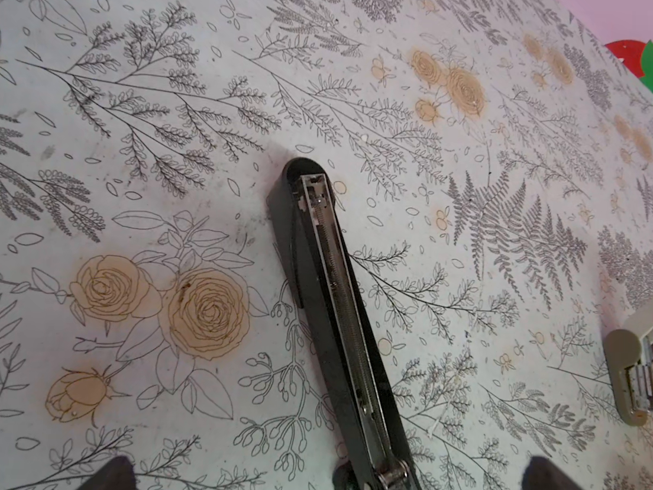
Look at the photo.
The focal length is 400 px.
(1) If I drew a straight line from pixel [79, 415] to pixel [649, 440], how long would it be? In mm, please.
Solution: 391 mm
(2) At what distance from the camera does pixel [569, 406] appear? In mm, please.
Solution: 275 mm
(3) how much further is pixel [649, 440] than pixel [272, 335] from the cam
In mm, please.
Solution: 113 mm
(4) Work out whether pixel [576, 361] or pixel [124, 126] is the more distant one.
Solution: pixel [576, 361]
(5) What's the distance between pixel [576, 361] and pixel [86, 272]? In mm, please.
Solution: 321 mm
